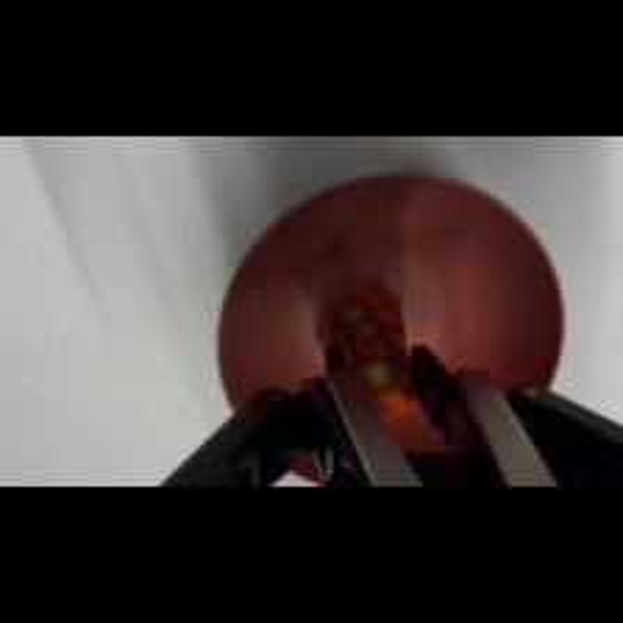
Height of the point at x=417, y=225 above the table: 1.5 cm.
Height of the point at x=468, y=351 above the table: 1.5 cm.
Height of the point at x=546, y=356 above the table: 5.4 cm.
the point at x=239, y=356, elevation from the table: 4.7 cm.
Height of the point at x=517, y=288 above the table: 3.9 cm.
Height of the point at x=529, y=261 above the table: 4.9 cm.
